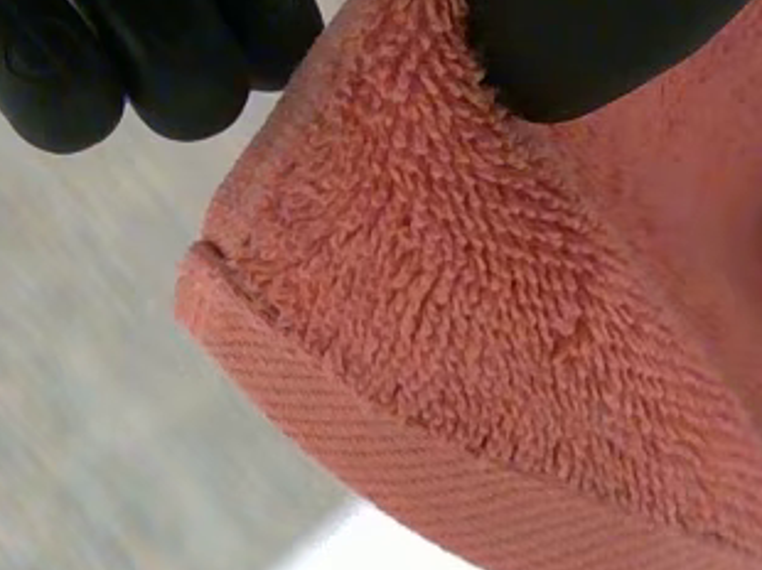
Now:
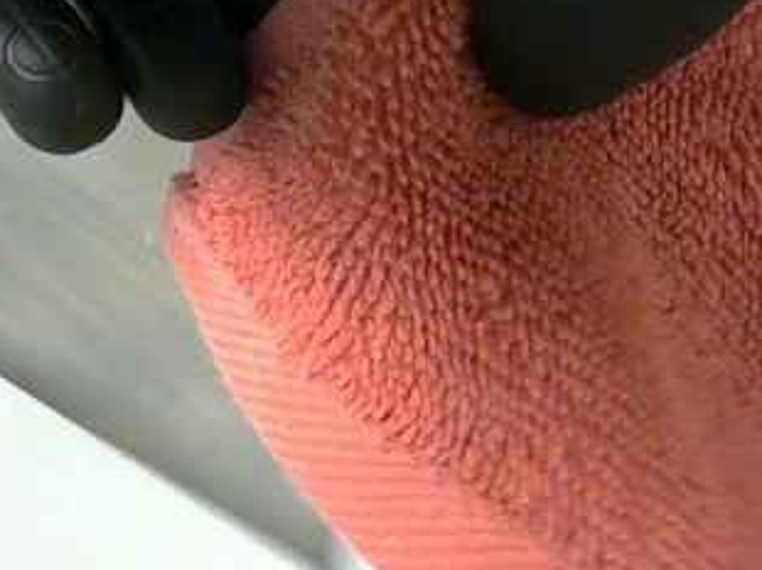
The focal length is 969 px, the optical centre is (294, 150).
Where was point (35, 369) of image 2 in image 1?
out of view
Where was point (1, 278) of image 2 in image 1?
out of view
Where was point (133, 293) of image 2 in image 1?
[10, 455]
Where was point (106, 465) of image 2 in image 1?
out of view
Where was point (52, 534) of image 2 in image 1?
out of view
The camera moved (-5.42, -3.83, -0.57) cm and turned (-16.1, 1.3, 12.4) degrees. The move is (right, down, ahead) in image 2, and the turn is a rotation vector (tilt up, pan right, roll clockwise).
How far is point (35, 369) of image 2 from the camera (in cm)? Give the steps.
Same point in image 1: out of view, so can't triangulate
Depth ~ 59.0 cm
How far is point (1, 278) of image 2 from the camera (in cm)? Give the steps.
Same point in image 1: out of view, so can't triangulate
Depth ~ 57.1 cm
